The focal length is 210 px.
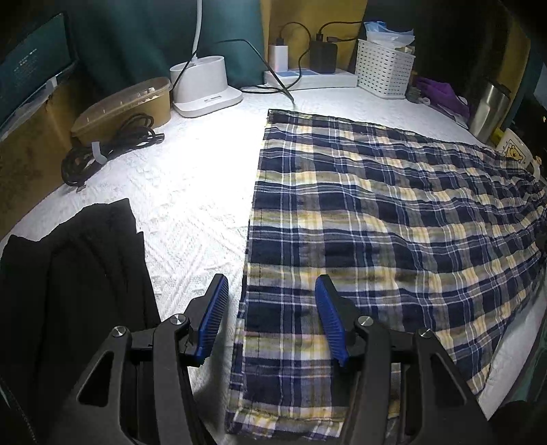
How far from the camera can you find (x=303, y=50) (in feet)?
0.984

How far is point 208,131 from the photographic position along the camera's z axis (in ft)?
0.768

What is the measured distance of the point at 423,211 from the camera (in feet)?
0.495

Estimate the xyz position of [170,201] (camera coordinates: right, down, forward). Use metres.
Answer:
(-0.091, -0.022, 0.170)

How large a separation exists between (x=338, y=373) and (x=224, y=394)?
6.7 centimetres

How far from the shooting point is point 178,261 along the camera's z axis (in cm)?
13.9

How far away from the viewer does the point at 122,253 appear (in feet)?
0.417

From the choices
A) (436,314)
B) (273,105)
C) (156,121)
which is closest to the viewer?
(436,314)

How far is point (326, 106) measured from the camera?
282 mm

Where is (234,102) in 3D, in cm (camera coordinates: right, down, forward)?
(-5.9, -18.7, 27.6)

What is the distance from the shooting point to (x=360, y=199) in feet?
0.510

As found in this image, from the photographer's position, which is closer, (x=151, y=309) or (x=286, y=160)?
(x=151, y=309)

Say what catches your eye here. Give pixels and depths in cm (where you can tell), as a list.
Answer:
- white basket (383, 72): 28.2 cm
- black garment (68, 291)
- cable coil (109, 147)
- brown container (127, 106): 19.3 cm
- white table cover (191, 192): 17.5 cm
- power strip (308, 77): 30.9 cm

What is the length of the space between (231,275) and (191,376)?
0.241ft

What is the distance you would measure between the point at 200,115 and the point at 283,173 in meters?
0.182

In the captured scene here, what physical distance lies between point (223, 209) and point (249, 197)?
0.024 m

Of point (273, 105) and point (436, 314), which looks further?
point (273, 105)

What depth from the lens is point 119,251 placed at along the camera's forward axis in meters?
0.126
